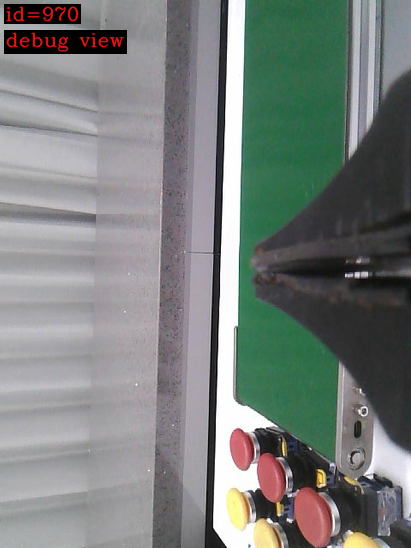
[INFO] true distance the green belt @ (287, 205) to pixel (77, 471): 91.0 cm.
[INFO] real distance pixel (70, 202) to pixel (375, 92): 81.9 cm.
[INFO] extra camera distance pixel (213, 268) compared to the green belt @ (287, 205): 28.8 cm.
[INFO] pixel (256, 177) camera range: 39.8 cm.
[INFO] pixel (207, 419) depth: 63.9 cm.
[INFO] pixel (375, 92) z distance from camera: 28.9 cm.
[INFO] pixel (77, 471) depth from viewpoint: 100.7 cm.
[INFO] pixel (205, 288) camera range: 63.3 cm.
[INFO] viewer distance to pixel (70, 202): 99.9 cm.
